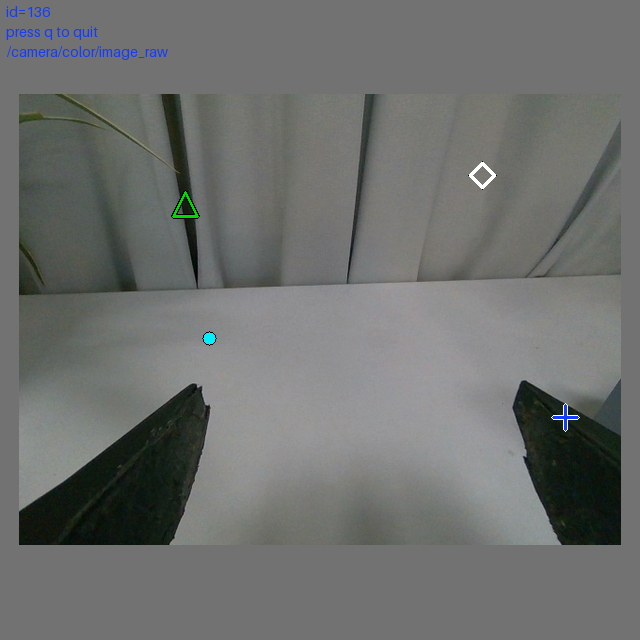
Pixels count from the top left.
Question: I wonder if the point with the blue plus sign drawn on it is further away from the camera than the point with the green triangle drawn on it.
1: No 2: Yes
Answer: 1

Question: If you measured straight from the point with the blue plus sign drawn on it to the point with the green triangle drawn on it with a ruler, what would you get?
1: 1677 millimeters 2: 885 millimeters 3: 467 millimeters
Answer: 3

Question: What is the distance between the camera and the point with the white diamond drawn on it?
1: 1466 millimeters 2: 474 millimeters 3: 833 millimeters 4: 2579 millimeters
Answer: 2

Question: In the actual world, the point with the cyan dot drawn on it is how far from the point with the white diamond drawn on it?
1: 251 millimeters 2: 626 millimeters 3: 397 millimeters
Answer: 3

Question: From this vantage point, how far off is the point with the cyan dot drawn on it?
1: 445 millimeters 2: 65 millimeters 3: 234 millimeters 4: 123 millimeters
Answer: 1

